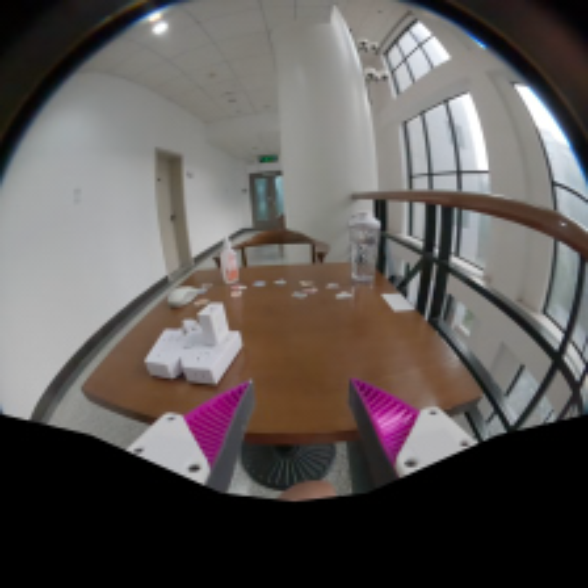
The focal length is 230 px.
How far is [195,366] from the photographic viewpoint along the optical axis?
0.979 feet

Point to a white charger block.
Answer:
(208,355)

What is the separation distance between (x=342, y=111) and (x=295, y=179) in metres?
0.724

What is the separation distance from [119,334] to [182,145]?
3.308 metres

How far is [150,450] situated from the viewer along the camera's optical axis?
0.061m

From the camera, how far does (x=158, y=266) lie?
2742 mm

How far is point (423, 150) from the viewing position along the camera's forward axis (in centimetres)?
439.2

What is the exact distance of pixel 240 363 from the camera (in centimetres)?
35.9

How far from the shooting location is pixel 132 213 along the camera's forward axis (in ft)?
6.891

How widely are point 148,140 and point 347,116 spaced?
261.1cm

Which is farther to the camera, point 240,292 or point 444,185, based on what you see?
point 444,185

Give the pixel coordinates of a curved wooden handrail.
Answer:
[486, 211]

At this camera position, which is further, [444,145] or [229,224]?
[229,224]

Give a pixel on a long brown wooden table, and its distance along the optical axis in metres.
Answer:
(303, 355), 0.372 metres

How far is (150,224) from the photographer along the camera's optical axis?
2509 mm

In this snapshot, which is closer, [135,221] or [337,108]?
[337,108]

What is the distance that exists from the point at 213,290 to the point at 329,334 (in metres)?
0.409

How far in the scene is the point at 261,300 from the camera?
1.925 ft

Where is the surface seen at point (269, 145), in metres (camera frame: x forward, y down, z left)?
(5.313, -4.029, 0.693)

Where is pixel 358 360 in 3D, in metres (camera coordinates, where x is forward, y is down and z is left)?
(0.348, 0.108, -0.102)
